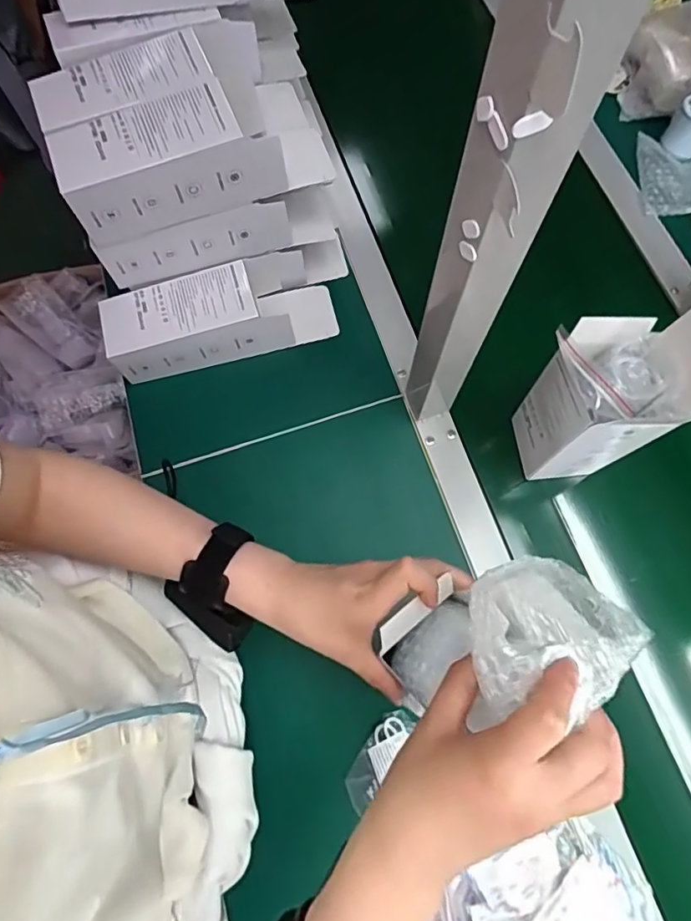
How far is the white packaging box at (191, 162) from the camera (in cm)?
51.5
